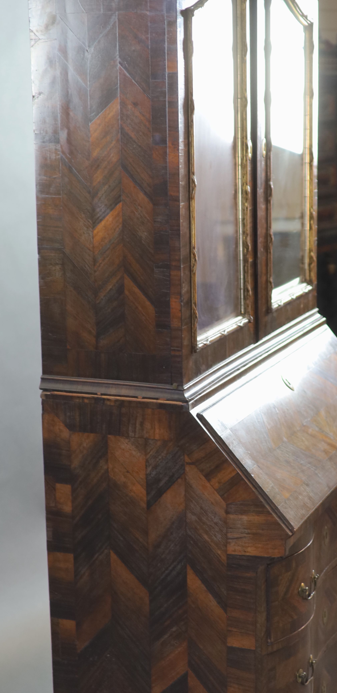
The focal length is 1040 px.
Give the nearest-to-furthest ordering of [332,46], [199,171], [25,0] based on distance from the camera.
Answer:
[199,171], [25,0], [332,46]

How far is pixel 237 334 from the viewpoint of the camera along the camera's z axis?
230 centimetres

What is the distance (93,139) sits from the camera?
203 centimetres

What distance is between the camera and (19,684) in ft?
9.77

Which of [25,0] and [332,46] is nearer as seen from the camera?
[25,0]

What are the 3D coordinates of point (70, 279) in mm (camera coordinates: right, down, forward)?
(-198, -136, 2113)

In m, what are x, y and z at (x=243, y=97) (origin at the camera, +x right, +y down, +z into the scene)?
(0.16, -0.54, 2.26)

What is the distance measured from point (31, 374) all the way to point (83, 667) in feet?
4.37

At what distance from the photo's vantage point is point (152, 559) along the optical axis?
7.02ft

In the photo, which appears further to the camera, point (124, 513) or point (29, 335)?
point (29, 335)

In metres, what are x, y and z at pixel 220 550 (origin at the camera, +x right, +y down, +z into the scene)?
(0.10, 0.41, 2.06)

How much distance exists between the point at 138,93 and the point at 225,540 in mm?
879

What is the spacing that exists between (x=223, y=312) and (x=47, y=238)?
1.37ft

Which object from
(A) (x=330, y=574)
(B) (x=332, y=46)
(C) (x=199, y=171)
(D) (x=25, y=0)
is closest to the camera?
(C) (x=199, y=171)

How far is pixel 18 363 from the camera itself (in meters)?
3.37

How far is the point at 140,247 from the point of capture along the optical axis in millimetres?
2024

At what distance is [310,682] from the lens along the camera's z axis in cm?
230

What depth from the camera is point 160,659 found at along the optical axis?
218 centimetres

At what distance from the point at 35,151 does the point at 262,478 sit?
2.61ft

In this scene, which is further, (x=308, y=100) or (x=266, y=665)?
(x=308, y=100)

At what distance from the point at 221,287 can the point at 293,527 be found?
1.79ft

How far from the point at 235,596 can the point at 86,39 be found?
3.69ft

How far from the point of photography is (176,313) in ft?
6.64
